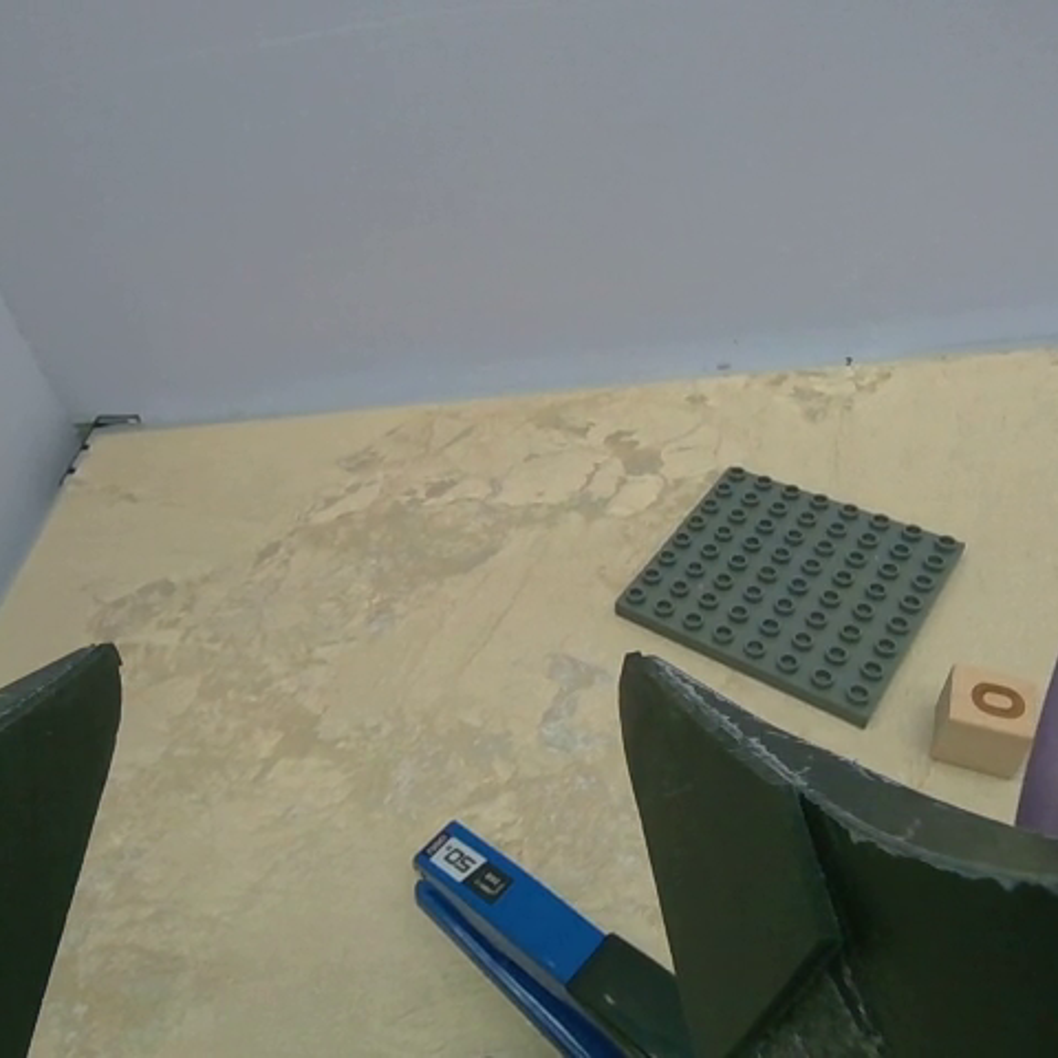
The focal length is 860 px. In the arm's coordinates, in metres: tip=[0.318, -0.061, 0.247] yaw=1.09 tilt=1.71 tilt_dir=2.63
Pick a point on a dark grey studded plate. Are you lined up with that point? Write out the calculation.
Dark grey studded plate: pixel (805, 589)
Going straight down, the gripper lands: below the image
Gap right in the image ≈ 0.172 m
Gap up in the image ≈ 0.207 m
Image right, in the arm's axes = (cos(yaw), sin(yaw)) = (cos(1.09), sin(1.09)) = (0.462, 0.887)
Image up, in the arm's axes = (-sin(yaw), cos(yaw)) = (-0.887, 0.462)
Move = gap right × image right + gap up × image up = 0.172 × (0.462, 0.887) + 0.207 × (-0.887, 0.462) = (-0.104, 0.248) m
New position = tip + move = (0.318, -0.061) + (-0.104, 0.248) = (0.214, 0.187) m
Length of the move = √((-0.104)² + 0.248²) = 0.269 m
Lined up (within 0.02 m)? 0.269 ≥ 0.02, so no
